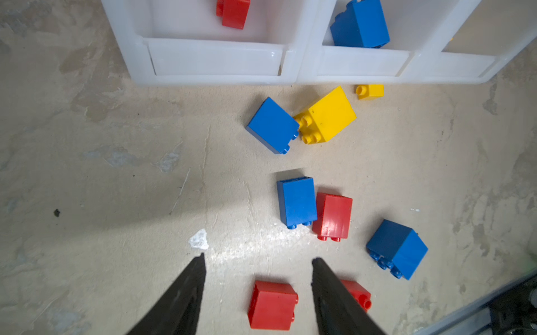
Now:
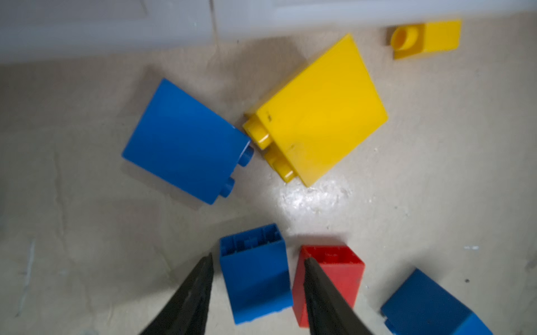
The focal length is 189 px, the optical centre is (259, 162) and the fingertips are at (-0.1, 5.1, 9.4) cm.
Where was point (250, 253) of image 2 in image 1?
[296, 183]
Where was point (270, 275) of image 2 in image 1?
[306, 199]
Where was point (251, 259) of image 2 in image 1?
[296, 186]
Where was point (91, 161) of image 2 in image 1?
[224, 132]
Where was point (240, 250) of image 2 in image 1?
[290, 181]
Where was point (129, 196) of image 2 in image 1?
[237, 151]
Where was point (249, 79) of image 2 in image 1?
[295, 102]
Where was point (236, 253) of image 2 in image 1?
[289, 182]
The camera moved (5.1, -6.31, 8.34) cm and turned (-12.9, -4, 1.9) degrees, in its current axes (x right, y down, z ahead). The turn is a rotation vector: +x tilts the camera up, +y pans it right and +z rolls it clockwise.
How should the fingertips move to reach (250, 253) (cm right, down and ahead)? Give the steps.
In image 1: (296, 183)
Lens distortion: small
With the camera's turn undone = (296, 183) rotated by (12.9, 4, -1.9) degrees = (310, 139)
Parallax in y = 139 - 253 = -114 px
Pixels from centre = 139 - 162 = -23 px
Depth = (focal length × move down - pixels from centre × move ahead) / parallax = (189 × (-6.31) - (-23) × 8.34) / (-114) = (-1192.59 - (-191.82)) / (-114) = -1000.77 / (-114) = 8.8 cm
Right of the camera ≈ -0.4 cm
Down from the camera ≈ 4.0 cm
Offset = (right, down, depth) - fingertips = (-0.4, 4.0, 8.8) - (-0.1, 5.1, 9.4) = (-0.3, -1.1, -0.6) cm
If I closed now, would that point be between the fingertips? maybe
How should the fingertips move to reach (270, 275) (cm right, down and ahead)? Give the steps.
In image 1: (306, 199)
Lens distortion: small
With the camera's turn undone = (306, 199) rotated by (12.9, 4, -1.9) degrees = (320, 154)
Parallax in y = 154 - 275 = -121 px
Pixels from centre = 154 - 162 = -8 px
Depth = (focal length × move down - pixels from centre × move ahead) / parallax = (189 × (-6.31) - (-8) × 8.34) / (-121) = (-1192.59 - (-66.72)) / (-121) = -1125.87 / (-121) = 9.3 cm
Right of the camera ≈ 0.6 cm
Down from the camera ≈ 5.2 cm
Offset = (right, down, depth) - fingertips = (0.6, 5.2, 9.3) - (-0.1, 5.1, 9.4) = (0.7, 0.1, -0.1) cm
If I closed now, would that point be between the fingertips? yes
